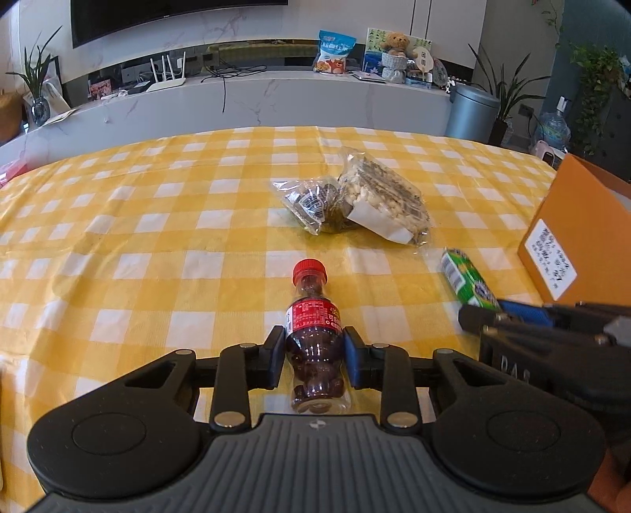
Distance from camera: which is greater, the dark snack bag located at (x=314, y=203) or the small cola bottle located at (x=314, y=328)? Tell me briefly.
The dark snack bag sits farther back.

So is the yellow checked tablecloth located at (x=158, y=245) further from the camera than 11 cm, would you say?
yes

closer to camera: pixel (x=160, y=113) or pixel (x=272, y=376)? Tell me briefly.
Pixel (x=272, y=376) is in front.

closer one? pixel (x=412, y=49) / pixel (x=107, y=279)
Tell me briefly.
The nearer one is pixel (x=107, y=279).

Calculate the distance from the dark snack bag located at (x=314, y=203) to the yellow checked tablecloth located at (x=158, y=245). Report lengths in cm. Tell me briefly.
Roughly 13.2 cm in a straight line.

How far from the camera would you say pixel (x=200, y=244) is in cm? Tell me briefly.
Estimated at 22.2 cm.

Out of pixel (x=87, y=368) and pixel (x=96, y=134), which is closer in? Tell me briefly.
The closer one is pixel (x=87, y=368).

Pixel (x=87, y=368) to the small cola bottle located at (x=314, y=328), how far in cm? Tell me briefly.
It's about 15.1 cm.

